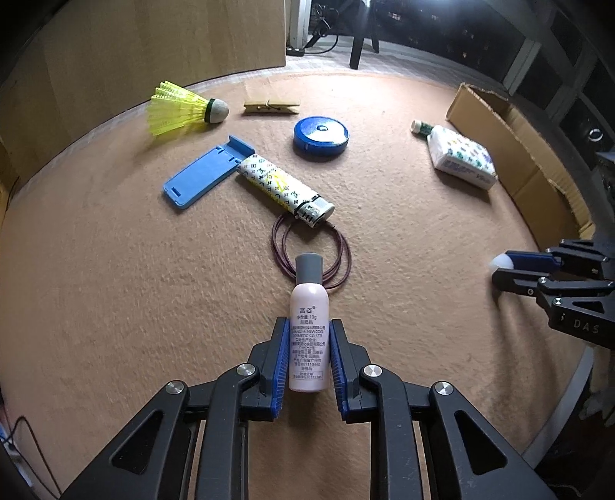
With the white cylinder at <500, 264> set to zero depth, the small green vial at <421, 128> sits at 6.4 centimetres.
The range from the camera to pixel <351, 355> is 8.8 centimetres.
Comparing the wooden clothespin at <271, 108> and the patterned lighter at <283, 185>, the smaller distance from the camera belongs to the patterned lighter.
The depth of the blue round tape measure at <321, 135> is 18.5 centimetres.
The depth of the yellow shuttlecock at <185, 110> is 17.4 centimetres.
